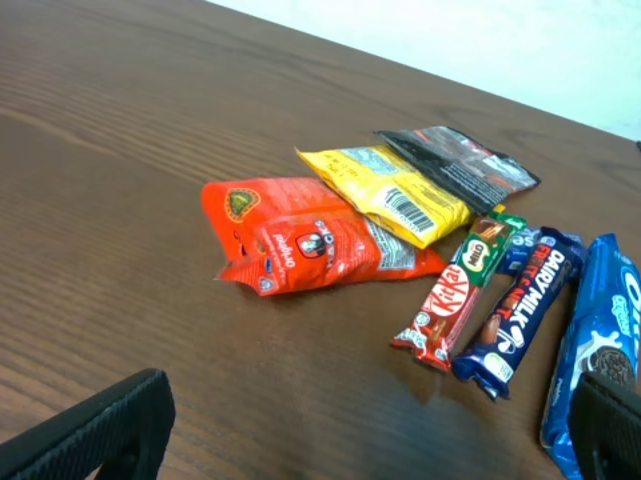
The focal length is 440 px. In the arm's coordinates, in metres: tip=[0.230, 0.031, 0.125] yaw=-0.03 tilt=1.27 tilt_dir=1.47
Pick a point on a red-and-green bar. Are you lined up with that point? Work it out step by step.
Red-and-green bar: at (462, 288)
Where the gripper would land if it went straight down: below the picture
Gap right in the picture ≈ 0.086 m
Gap up in the picture ≈ 0.133 m
Picture right, in the arm's axes = (cos(yaw), sin(yaw)) = (cos(-0.03), sin(-0.03)) = (1.000, -0.030)
Picture up, in the arm's axes = (-sin(yaw), cos(yaw)) = (0.030, 1.000)
Move = gap right * picture right + gap up * picture up = 0.086 * (1.000, -0.030) + 0.133 * (0.030, 1.000) = (0.090, 0.130) m
Target = tip + move = (0.230, 0.031) + (0.090, 0.130) = (0.320, 0.161) m
Length of the move = sqrt(0.090^2 + 0.130^2) = 0.158 m
Lined up (within 0.02 m)? 0.158 >= 0.02, so no
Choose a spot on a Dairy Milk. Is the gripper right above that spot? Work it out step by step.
Dairy Milk: at (524, 314)
Where the gripper would land if it went straight down: below the picture
Gap right in the picture ≈ 0.125 m
Gap up in the picture ≈ 0.120 m
Picture right, in the arm's axes = (cos(yaw), sin(yaw)) = (cos(-0.03), sin(-0.03)) = (1.000, -0.030)
Picture up, in the arm's axes = (-sin(yaw), cos(yaw)) = (0.030, 1.000)
Move = gap right * picture right + gap up * picture up = 0.125 * (1.000, -0.030) + 0.120 * (0.030, 1.000) = (0.129, 0.116) m
Target = tip + move = (0.230, 0.031) + (0.129, 0.116) = (0.359, 0.147) m
Length of the move = sqrt(0.129^2 + 0.116^2) = 0.173 m
Lined up (within 0.02 m)? 0.173 >= 0.02, so no
